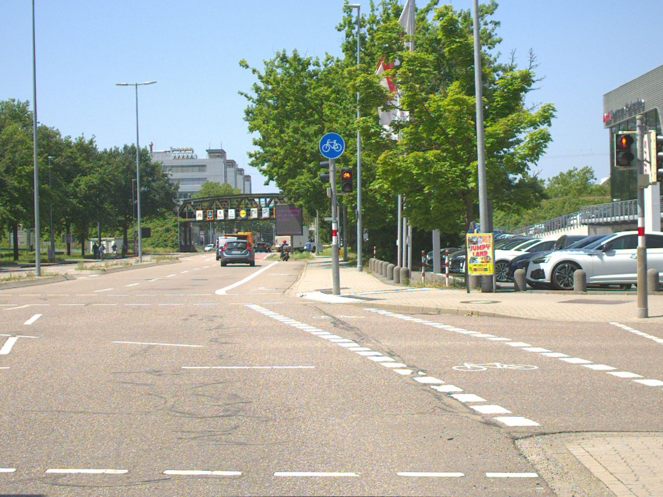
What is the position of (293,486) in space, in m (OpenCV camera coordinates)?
(-0.22, 1.37, 8.21)

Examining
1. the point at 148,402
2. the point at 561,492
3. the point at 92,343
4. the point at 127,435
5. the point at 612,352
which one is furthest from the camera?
the point at 92,343

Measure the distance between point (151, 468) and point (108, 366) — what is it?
260 inches

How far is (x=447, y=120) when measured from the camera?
33432 mm

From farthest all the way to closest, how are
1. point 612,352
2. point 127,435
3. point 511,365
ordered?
point 612,352, point 511,365, point 127,435

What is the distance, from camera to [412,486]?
327 inches

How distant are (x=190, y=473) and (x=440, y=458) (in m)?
1.69

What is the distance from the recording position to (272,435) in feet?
33.6

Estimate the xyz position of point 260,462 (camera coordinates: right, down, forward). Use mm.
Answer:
(-451, 1358, 9060)

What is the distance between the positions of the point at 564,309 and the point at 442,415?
1395 centimetres

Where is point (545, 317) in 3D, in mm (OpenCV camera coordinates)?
(3584, 1153, 23845)

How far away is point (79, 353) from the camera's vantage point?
1686 centimetres

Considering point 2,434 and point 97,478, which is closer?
point 97,478

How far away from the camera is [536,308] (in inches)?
984

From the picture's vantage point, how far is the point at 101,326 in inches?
863

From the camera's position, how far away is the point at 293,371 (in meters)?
14.7

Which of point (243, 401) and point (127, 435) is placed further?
point (243, 401)

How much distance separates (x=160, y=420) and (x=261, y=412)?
959mm

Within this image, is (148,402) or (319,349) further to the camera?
(319,349)

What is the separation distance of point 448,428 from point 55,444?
287cm

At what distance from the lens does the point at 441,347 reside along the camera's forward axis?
17.3 metres

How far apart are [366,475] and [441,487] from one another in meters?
0.58

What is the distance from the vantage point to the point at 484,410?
11.5m
